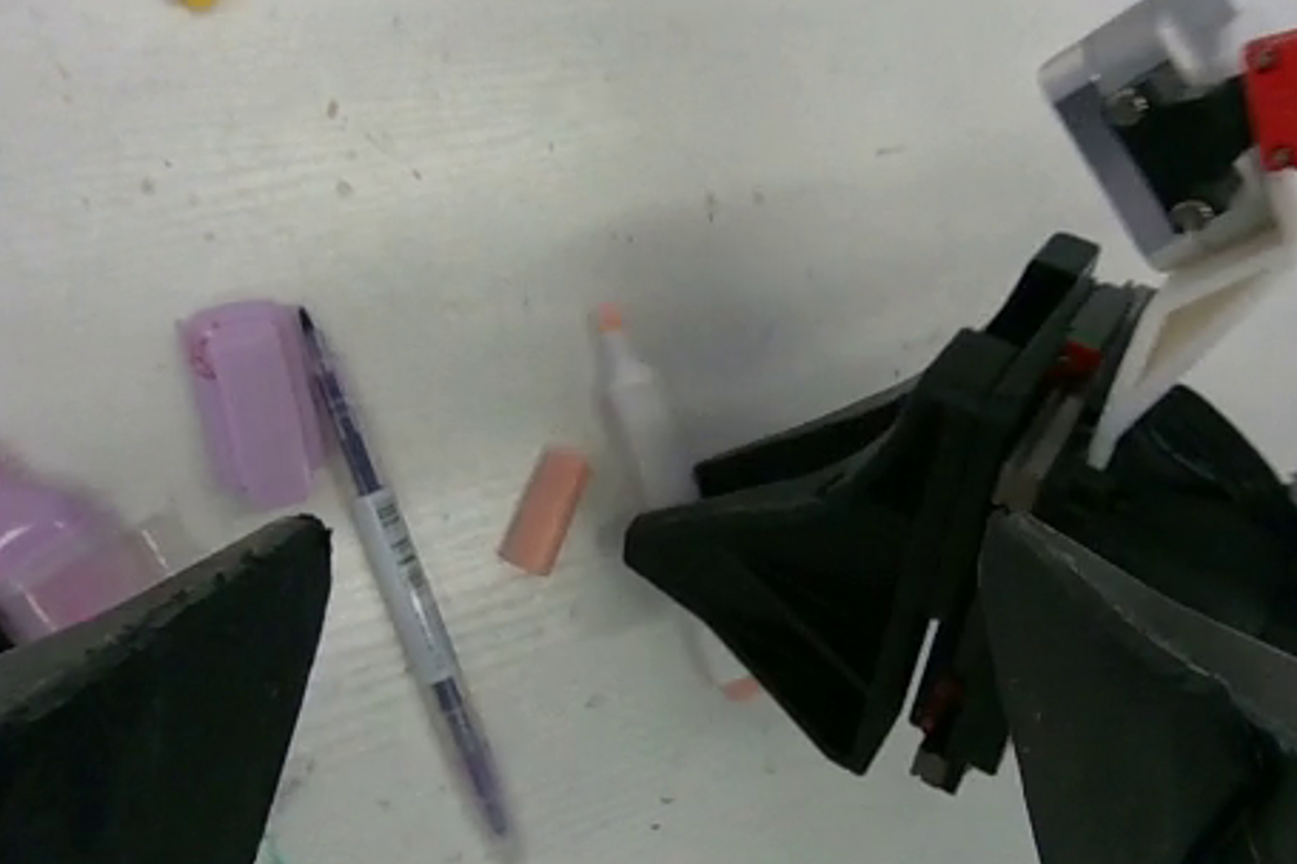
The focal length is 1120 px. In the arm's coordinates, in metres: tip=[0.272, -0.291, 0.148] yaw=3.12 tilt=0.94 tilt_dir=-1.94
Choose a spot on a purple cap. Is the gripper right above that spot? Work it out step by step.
Purple cap: at (246, 363)
Spot straight below the gripper: (442, 465)
Offset right in the picture ≈ -0.047 m
Offset up in the picture ≈ 0.024 m
Picture right, in the arm's axes = (cos(yaw), sin(yaw)) = (cos(3.12), sin(3.12)) = (-1.000, 0.022)
Picture up, in the arm's axes = (-sin(yaw), cos(yaw)) = (-0.022, -1.000)
Move = offset right × picture right + offset up × picture up = -0.047 × (-1.000, 0.022) + 0.024 × (-0.022, -1.000) = (0.046, -0.025) m
Target = tip + move = (0.272, -0.291) + (0.046, -0.025) = (0.318, -0.316) m
Length of the move = √(0.046² + (-0.025)²) = 0.052 m
Lined up (within 0.02 m)? 0.052 ≥ 0.02, so no
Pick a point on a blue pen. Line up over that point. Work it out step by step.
Blue pen: at (386, 540)
Spot straight below the gripper: (442, 465)
Offset right in the picture ≈ -0.015 m
Offset up in the picture ≈ -0.016 m
Picture right, in the arm's axes = (cos(yaw), sin(yaw)) = (cos(3.12), sin(3.12)) = (-1.000, 0.022)
Picture up, in the arm's axes = (-sin(yaw), cos(yaw)) = (-0.022, -1.000)
Move = offset right × picture right + offset up × picture up = -0.015 × (-1.000, 0.022) + (-0.016) × (-0.022, -1.000) = (0.015, 0.016) m
Target = tip + move = (0.272, -0.291) + (0.015, 0.016) = (0.287, -0.275) m
Length of the move = √(0.015² + 0.016²) = 0.022 m
Lined up before the move (within 0.02 m)? 0.022 ≥ 0.02, so no
